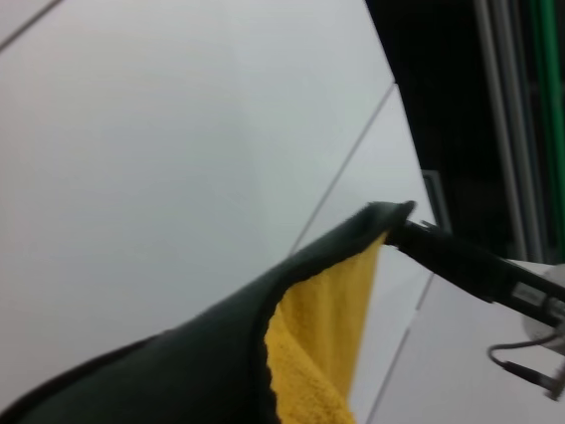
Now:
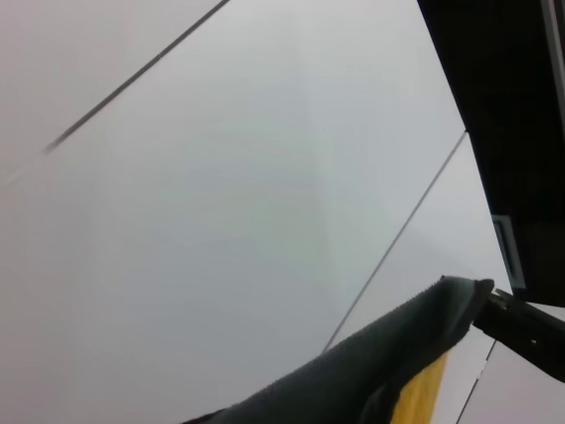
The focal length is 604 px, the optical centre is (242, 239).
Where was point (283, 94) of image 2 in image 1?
[206, 39]
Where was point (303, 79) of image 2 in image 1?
[227, 23]
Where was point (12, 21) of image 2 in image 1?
out of view
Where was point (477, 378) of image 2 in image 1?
[408, 328]
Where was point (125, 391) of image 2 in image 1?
[45, 358]
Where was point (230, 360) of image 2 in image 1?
[159, 321]
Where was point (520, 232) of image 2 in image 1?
[448, 186]
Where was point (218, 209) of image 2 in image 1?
[140, 163]
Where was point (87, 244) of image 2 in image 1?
out of view
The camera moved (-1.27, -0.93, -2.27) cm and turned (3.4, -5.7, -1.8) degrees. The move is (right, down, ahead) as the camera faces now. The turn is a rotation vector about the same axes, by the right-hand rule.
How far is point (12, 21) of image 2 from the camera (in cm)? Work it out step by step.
Same point in image 1: out of view, so can't triangulate
Depth ≈ 44.5 cm
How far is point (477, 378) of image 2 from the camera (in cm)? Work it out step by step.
Same point in image 1: (408, 328)
Lens distortion: small
With the camera's turn undone = (408, 328) rotated by (-3.4, 5.7, 1.8) degrees = (473, 375)
Disparity in x = 473 - 477 = -4 px, too small to triangulate
Depth ≈ 96.4 cm
